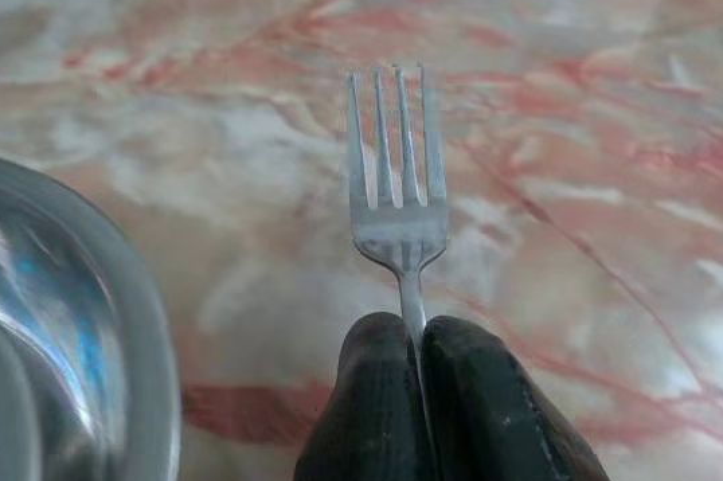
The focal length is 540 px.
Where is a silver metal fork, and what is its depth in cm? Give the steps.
Location: (403, 237)
Endpoints: (352, 221), (447, 215)
Apparent span = sqrt((447 - 352)^2 + (221 - 215)^2) = 95 px
Physical span ≈ 2.4 cm
Depth = focal length * physical span / apparent span = 540 * 2.4 / 95 = 13.6 cm
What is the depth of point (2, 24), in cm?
26.6
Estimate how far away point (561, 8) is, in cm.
28.9
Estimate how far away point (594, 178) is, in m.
0.197
